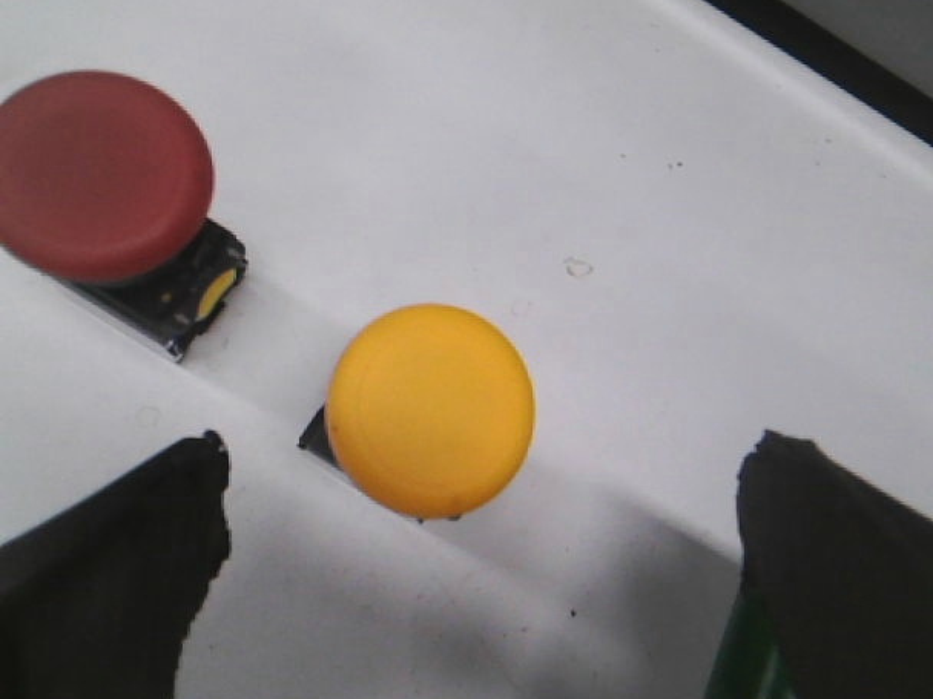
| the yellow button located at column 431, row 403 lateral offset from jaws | 1.0 centimetres to the left |
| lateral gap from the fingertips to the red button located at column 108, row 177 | 6.6 centimetres to the left |
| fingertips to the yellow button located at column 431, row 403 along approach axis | 2.5 centimetres |
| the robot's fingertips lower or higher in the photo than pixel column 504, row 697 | higher |
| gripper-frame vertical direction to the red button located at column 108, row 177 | up |
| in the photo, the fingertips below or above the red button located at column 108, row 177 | below |
